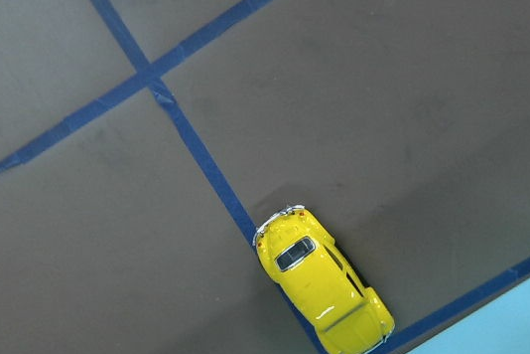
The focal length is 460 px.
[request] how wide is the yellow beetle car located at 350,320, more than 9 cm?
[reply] nope
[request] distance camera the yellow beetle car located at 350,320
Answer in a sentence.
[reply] The range from the camera to the yellow beetle car located at 350,320 is 28.4 cm.
